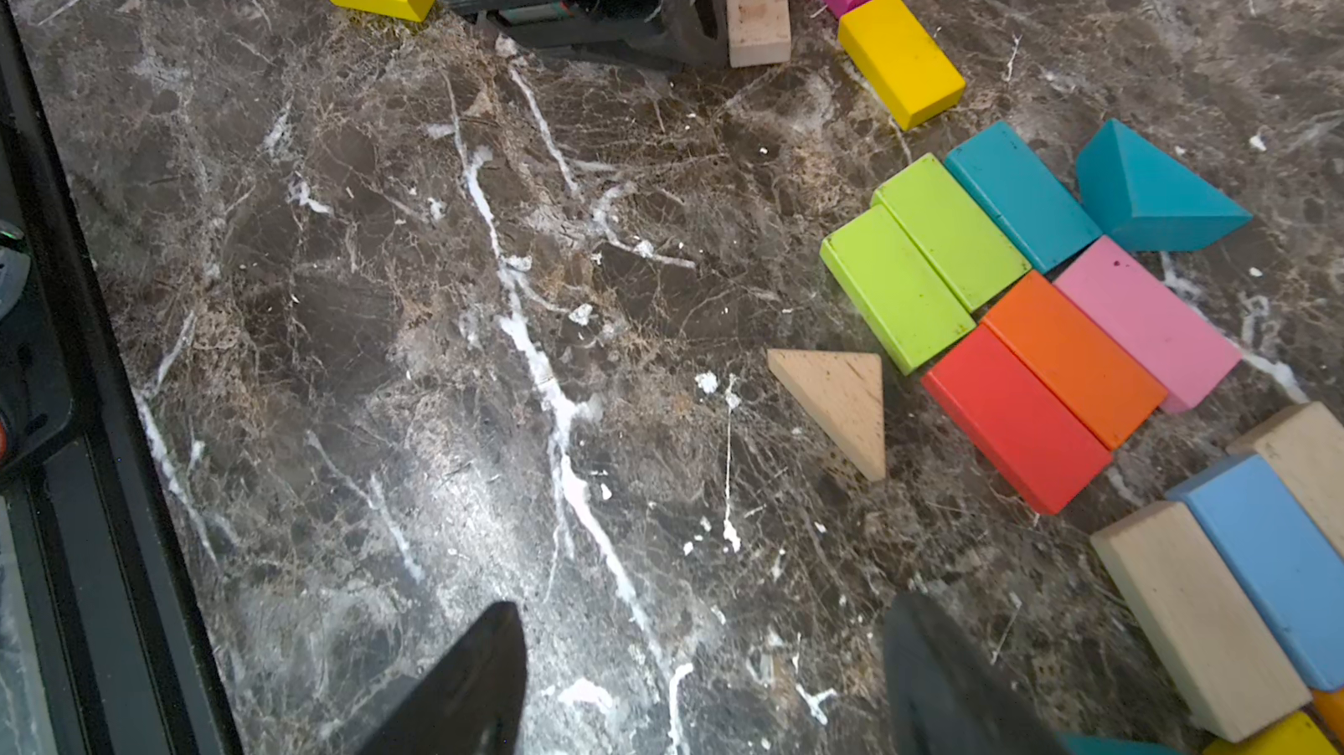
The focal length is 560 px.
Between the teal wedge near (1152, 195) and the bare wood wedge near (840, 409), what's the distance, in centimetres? ~13.8 cm
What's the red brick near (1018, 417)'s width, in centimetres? ~3.2 cm
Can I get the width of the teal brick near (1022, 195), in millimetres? ~32 mm
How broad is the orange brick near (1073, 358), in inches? ~1.1 in
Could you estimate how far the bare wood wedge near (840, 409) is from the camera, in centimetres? ~19.7 cm
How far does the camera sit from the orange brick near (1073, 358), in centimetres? ~20.7 cm
